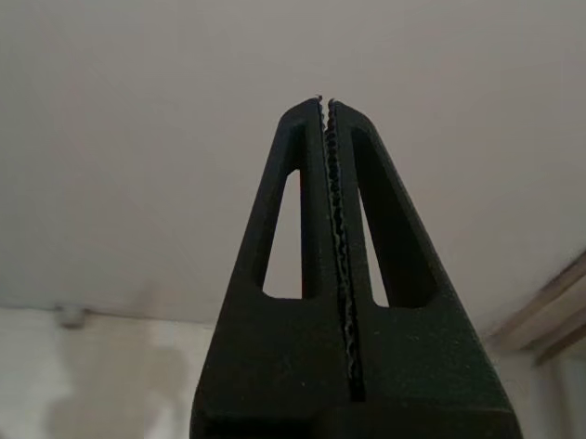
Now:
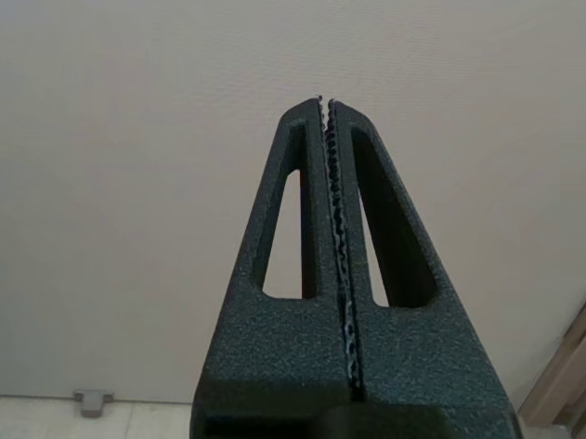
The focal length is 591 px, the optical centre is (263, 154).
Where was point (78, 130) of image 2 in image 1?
[39, 81]
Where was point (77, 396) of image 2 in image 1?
[57, 308]
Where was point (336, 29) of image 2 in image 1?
out of view
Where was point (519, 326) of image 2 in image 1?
[501, 278]
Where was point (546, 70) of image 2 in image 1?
[584, 55]
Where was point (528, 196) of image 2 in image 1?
[536, 172]
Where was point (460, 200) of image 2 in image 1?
[461, 171]
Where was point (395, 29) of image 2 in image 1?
[416, 0]
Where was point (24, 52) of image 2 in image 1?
out of view
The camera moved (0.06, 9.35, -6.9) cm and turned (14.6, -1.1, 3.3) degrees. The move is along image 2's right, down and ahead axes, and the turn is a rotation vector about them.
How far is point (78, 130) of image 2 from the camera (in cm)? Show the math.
Same point in image 1: (39, 81)
Lens distortion: small
With the camera's turn undone = (39, 81) rotated by (-14.6, 1.1, -3.3) degrees = (52, 245)
Shift in y = 245 - 130 = 115 px
Pixels from centre = 245 - 154 = 91 px
Depth = (focal length * move down - pixels from centre * move ahead) / shift = (591 * 9.35 - 91 * (-6.9)) / 115 = (5525.85 - (-627.9)) / 115 = 6153.75 / 115 = 53.5 cm
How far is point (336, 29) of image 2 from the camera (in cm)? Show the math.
Same point in image 1: out of view, so can't triangulate
Depth by eye ≈ 47.2 cm
